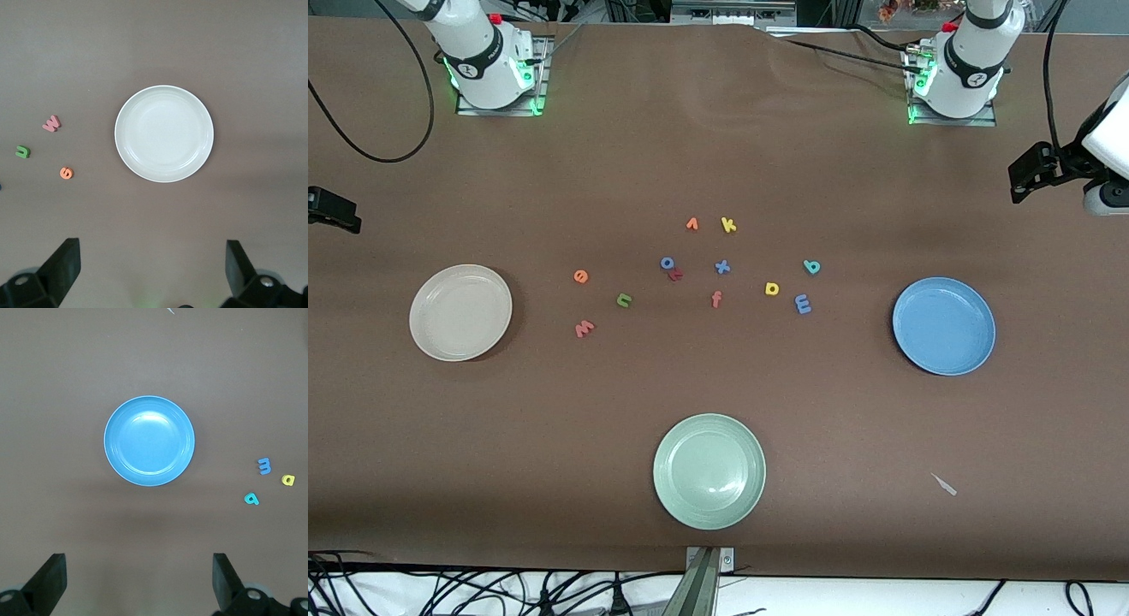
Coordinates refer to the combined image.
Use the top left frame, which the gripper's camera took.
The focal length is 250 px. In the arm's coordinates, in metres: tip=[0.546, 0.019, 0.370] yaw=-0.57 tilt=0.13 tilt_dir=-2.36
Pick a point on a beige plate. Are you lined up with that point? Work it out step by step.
Beige plate: pixel (164, 133)
Going straight down, the gripper lands at: (169, 141)
Offset right in the picture: about -0.010 m
Offset up in the picture: about 0.016 m
Picture right, in the arm's axes = (cos(yaw), sin(yaw)) = (cos(-0.57), sin(-0.57)) = (0.842, -0.540)
Picture up, in the arm's axes = (-sin(yaw), cos(yaw)) = (0.540, 0.842)
Move = offset right * picture right + offset up * picture up = -0.010 * (0.842, -0.540) + 0.016 * (0.540, 0.842) = (0.000, 0.019) m
Goal = tip + move = (0.546, 0.019) + (0.000, 0.019) = (0.546, 0.038) m
Length of the move = sqrt(0.000^2 + 0.019^2) = 0.019 m
Lined up (within 0.02 m)? 0.019 < 0.02, so yes
